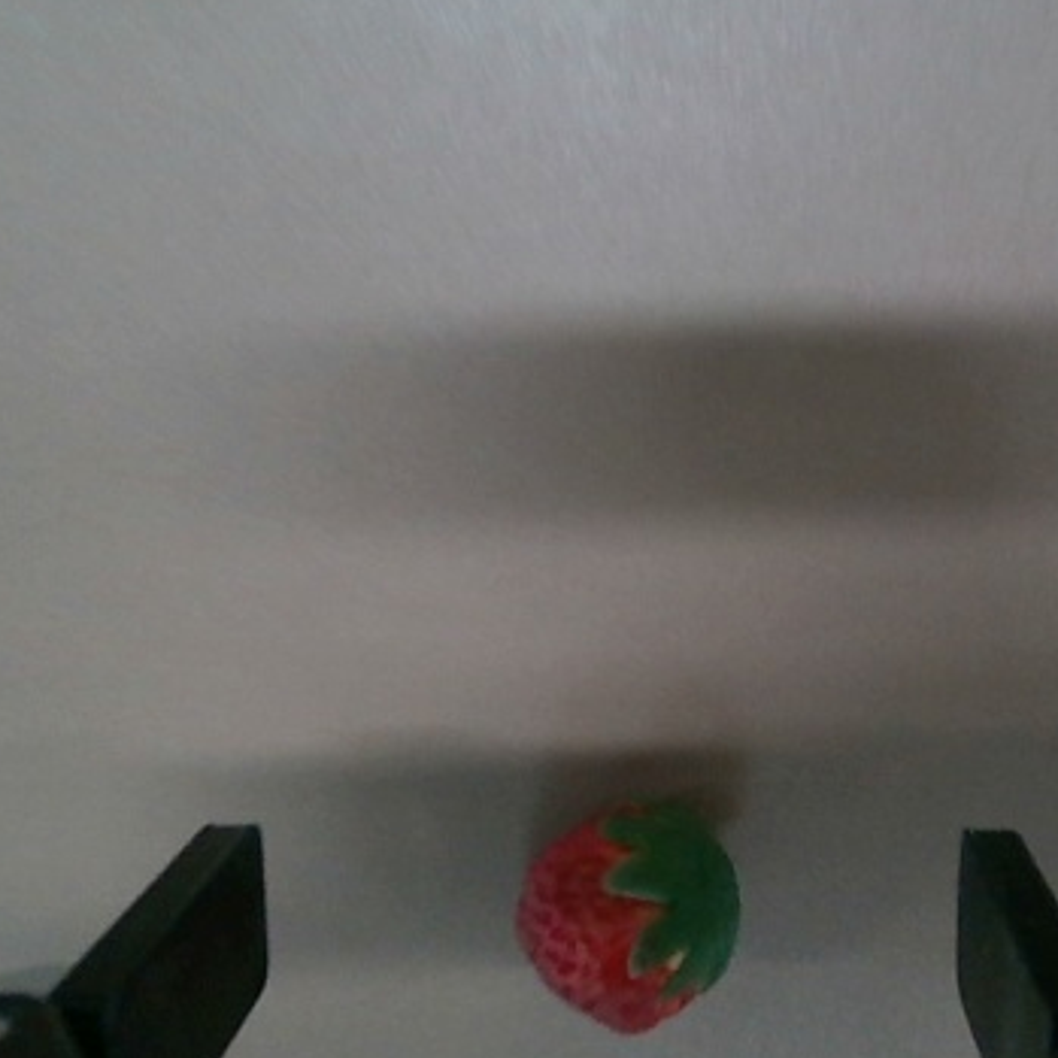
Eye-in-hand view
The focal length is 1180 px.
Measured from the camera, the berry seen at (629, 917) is 6 in away.
